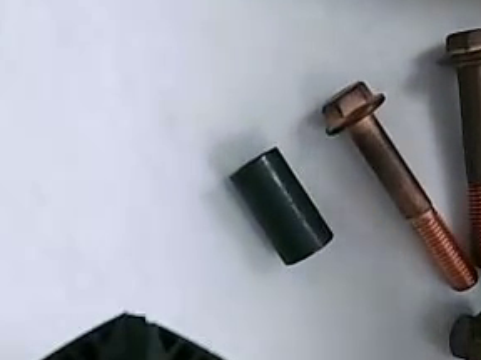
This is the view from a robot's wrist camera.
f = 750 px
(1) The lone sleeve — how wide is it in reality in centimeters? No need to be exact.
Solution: ~2 centimetres.
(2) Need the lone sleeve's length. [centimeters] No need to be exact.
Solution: ~3 centimetres.
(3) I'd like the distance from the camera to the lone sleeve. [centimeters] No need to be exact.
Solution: ~22 centimetres.
